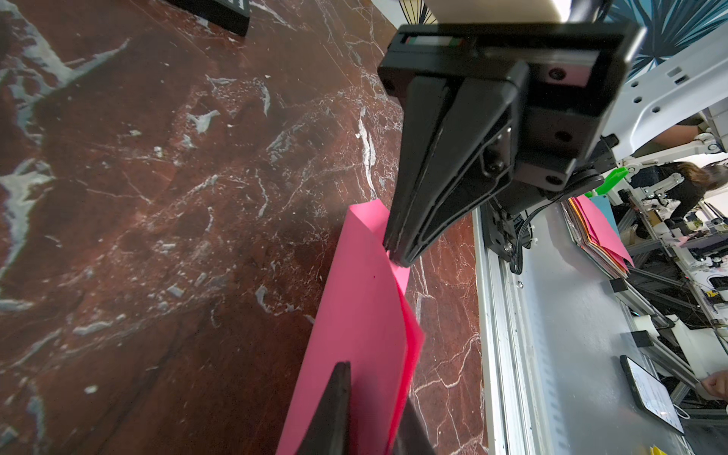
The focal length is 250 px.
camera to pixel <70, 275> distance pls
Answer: Maybe 11.3 centimeters.
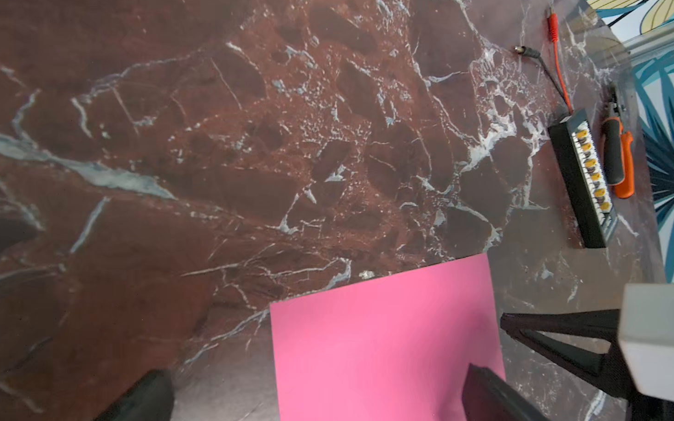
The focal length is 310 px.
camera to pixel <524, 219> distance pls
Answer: Maybe 30.5 centimeters.
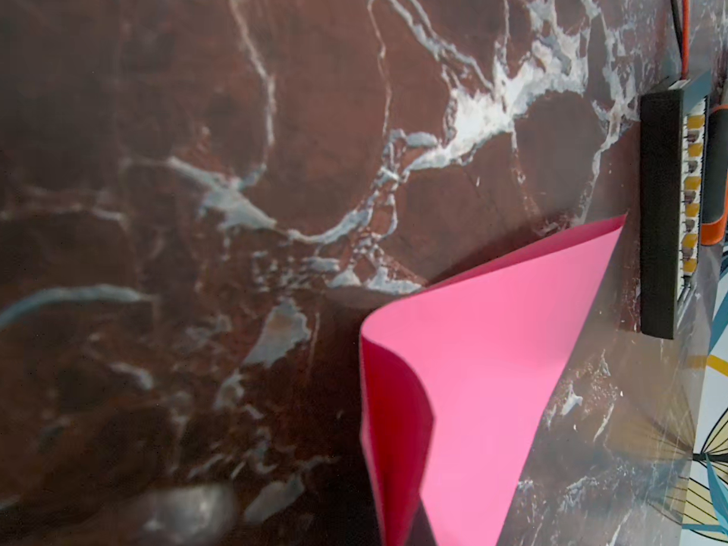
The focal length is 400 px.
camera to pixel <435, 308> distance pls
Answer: Maybe 10.6 centimeters.
